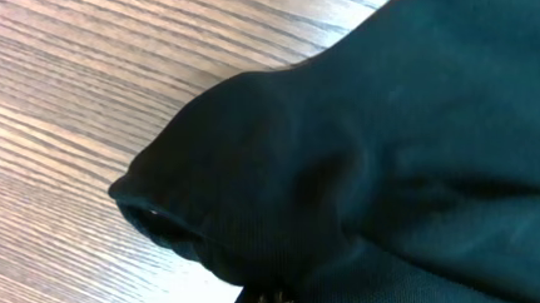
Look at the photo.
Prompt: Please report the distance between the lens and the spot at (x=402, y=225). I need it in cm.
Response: 21.3 cm

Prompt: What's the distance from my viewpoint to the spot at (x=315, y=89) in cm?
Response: 21.8 cm

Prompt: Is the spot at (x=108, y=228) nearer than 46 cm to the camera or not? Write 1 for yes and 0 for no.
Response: 1

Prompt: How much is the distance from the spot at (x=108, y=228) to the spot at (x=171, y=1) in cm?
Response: 14.2 cm

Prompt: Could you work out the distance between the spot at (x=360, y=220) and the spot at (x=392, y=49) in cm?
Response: 9.2 cm

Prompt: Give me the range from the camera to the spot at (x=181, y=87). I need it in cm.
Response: 23.2 cm

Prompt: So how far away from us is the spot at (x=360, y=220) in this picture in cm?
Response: 21.9 cm

